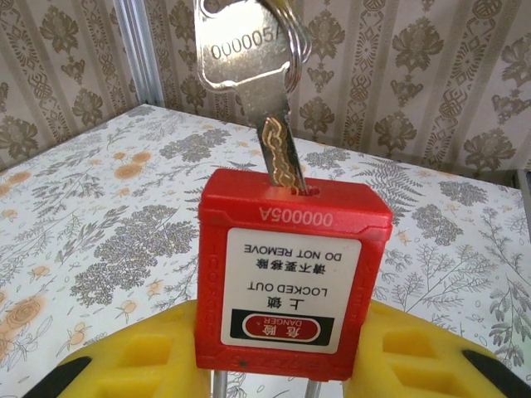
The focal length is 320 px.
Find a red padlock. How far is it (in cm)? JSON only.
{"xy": [290, 261], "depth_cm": 6.6}
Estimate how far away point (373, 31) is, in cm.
47.1
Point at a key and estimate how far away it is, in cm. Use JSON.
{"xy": [242, 45], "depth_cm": 6.7}
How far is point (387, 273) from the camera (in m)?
0.339
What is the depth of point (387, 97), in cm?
51.5
